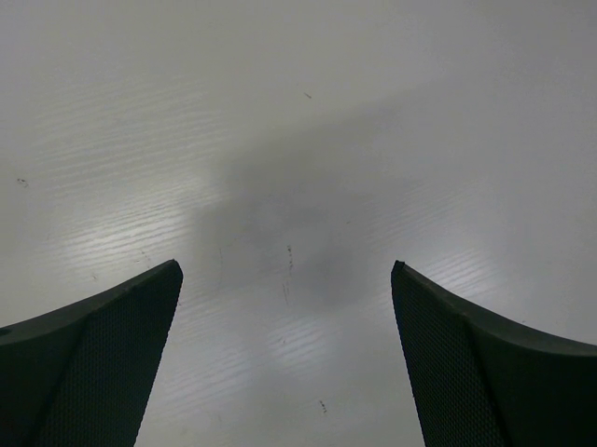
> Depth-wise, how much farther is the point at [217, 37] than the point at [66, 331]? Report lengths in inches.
Roughly 7.3 inches.
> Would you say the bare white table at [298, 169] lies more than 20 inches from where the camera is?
No.
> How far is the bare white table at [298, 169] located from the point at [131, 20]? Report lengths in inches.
Roughly 6.2 inches.
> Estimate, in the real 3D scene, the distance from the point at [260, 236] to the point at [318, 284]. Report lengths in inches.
Roughly 2.4 inches.
